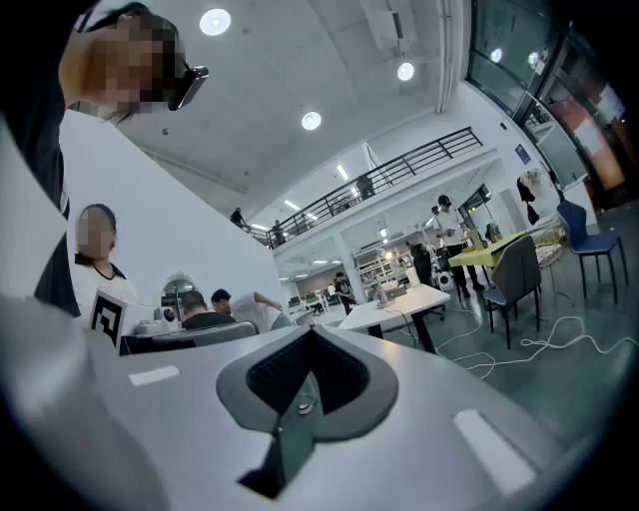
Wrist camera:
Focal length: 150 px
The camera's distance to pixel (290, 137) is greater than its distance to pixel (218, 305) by 9.2 feet.
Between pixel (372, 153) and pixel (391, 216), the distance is 6.6 feet.
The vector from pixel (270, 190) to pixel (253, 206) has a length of 3.6 feet.
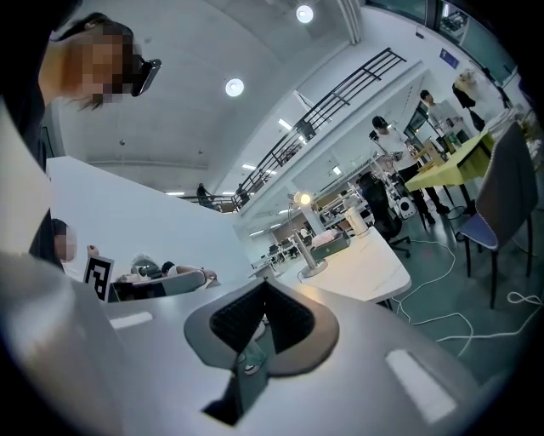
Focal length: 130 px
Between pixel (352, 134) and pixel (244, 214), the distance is 13.8 feet.
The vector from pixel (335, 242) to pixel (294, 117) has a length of 19.4 feet.
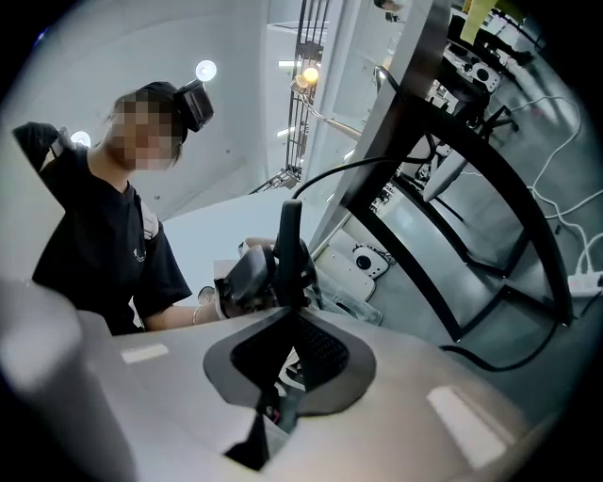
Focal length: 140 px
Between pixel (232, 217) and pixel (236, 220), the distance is 0.3 feet.
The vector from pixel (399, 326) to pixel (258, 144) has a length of 19.9 feet.
